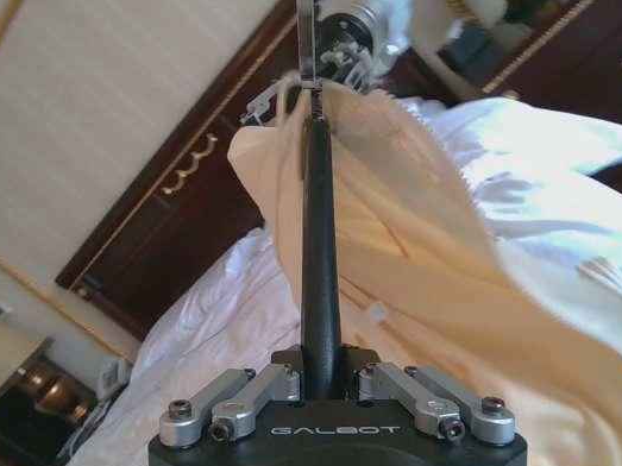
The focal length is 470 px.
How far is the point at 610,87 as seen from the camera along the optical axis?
1.33 m

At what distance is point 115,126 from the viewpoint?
2.04 m

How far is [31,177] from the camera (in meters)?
2.17

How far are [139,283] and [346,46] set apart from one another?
2097mm

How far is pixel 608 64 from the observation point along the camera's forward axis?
131.0 cm

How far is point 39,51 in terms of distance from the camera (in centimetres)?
193.9

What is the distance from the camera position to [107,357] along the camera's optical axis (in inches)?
100.62

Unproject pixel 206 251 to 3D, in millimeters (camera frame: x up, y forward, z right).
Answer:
(-88, 2198, -494)

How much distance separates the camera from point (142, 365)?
1.94m

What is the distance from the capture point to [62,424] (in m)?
3.23

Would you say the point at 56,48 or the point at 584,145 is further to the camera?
the point at 56,48

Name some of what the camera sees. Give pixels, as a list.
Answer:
- clothes hanger [315,234]

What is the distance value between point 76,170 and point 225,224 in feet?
2.42

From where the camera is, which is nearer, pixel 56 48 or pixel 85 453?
pixel 85 453

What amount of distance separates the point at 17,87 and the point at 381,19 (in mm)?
2060

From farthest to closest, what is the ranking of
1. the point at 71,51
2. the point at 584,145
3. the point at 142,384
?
the point at 71,51 → the point at 142,384 → the point at 584,145

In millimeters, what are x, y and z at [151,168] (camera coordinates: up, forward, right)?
(284, 2046, -700)

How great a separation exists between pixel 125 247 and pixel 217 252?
0.45 meters
